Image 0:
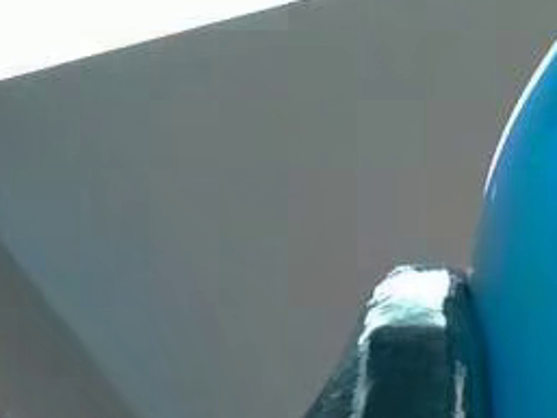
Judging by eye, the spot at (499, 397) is 8.1 cm from the camera.
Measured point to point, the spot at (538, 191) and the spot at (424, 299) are 2.0 cm apart.
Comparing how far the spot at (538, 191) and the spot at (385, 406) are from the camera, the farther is the spot at (538, 191).
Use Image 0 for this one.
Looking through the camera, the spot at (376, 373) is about 6.5 cm away.
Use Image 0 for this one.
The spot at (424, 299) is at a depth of 7.1 cm.
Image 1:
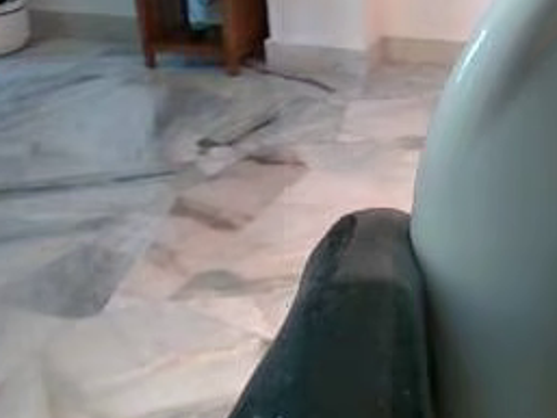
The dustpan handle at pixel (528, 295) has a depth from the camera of 7.7 cm.
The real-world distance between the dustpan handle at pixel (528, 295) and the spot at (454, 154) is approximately 1.4 cm.
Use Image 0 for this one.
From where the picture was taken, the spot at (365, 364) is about 6.7 cm away.
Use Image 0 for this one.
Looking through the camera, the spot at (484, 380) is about 6.9 cm away.
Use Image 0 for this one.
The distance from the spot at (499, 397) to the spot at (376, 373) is 2.1 cm.
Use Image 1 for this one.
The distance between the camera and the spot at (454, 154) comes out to 7.6 cm.
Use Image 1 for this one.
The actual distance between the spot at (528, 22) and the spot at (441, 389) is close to 3.6 cm.
